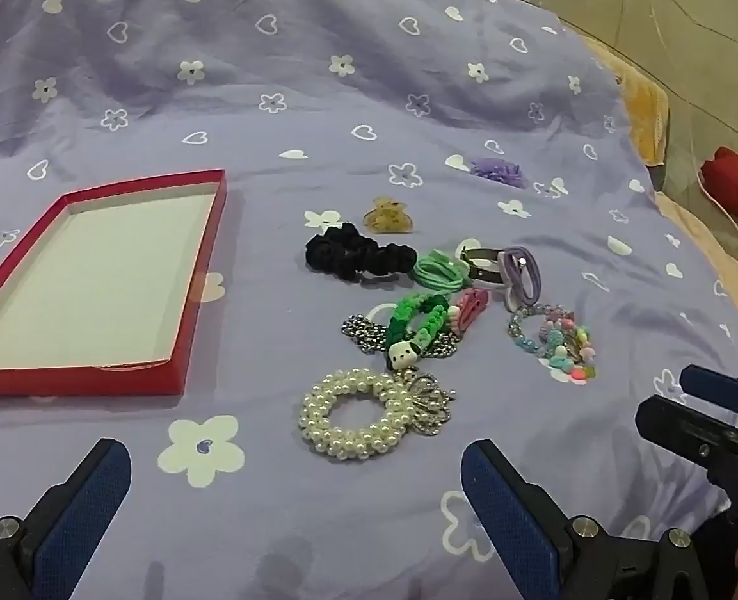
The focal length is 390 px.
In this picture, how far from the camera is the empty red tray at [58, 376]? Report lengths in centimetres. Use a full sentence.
From the lens, the empty red tray at [58, 376] is about 17.6 cm away.
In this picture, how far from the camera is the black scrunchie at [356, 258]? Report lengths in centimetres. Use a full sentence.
From the lens, the black scrunchie at [356, 258] is about 31.1 cm away.
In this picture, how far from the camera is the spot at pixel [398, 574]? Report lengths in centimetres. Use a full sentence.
From the lens, the spot at pixel [398, 574] is about 14.0 cm away.
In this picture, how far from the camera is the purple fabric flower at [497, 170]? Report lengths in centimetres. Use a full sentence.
From the lens, the purple fabric flower at [497, 170] is about 50.0 cm away.
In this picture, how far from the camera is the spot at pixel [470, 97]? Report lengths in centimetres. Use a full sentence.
From the lens, the spot at pixel [470, 97] is about 62.5 cm away.
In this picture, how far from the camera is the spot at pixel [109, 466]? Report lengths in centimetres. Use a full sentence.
From the lens, the spot at pixel [109, 466] is about 8.0 cm away.
